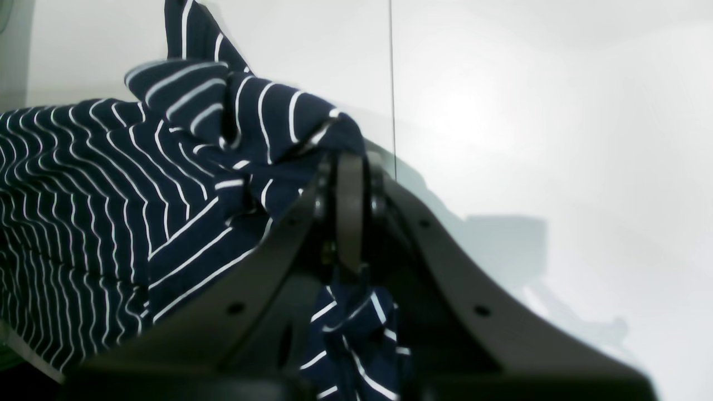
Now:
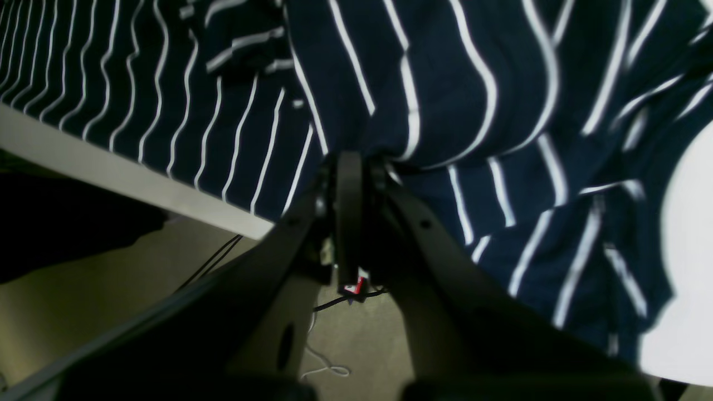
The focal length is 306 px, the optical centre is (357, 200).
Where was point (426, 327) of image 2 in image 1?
on the gripper
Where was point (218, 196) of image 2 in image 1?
out of view
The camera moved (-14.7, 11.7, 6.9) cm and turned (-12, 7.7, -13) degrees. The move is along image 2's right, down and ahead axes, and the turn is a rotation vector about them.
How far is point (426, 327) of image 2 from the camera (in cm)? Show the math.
Match in image 1: it moves with the camera, so can't triangulate
Estimated depth: about 7.0 cm
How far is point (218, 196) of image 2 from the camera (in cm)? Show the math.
Match in image 1: out of view, so can't triangulate
Estimated depth: about 24.7 cm
